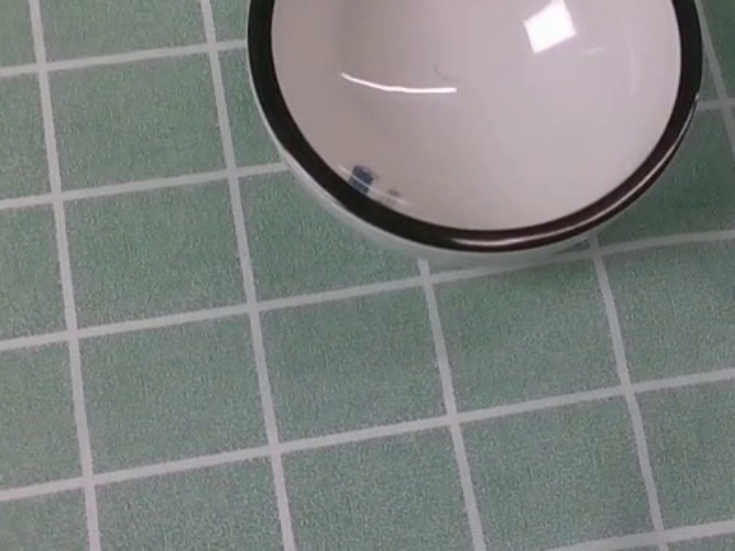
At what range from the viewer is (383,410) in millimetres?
360

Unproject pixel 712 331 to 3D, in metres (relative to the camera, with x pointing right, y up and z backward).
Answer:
(0.094, -0.015, -0.371)

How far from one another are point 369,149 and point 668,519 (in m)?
0.124

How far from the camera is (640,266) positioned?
1.230 feet

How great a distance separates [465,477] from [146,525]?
0.269 ft

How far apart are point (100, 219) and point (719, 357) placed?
171 mm

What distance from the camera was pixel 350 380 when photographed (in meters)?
0.361

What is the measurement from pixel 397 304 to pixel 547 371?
0.044 metres

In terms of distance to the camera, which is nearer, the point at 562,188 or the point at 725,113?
the point at 562,188

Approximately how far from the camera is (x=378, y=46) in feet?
1.185

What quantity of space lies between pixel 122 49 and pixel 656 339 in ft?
0.554

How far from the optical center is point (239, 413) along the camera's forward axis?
35.7 centimetres

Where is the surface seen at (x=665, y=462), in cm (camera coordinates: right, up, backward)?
(7.9, -4.9, -35.9)

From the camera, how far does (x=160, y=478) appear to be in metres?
0.351

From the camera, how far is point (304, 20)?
13.53 inches

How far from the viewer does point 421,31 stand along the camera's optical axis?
36.6 cm

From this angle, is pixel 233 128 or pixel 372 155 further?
pixel 233 128

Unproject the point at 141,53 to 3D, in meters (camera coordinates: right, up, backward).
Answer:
(-0.063, 0.062, -0.387)

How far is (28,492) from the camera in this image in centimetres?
34.9

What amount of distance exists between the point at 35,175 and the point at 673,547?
0.196 m
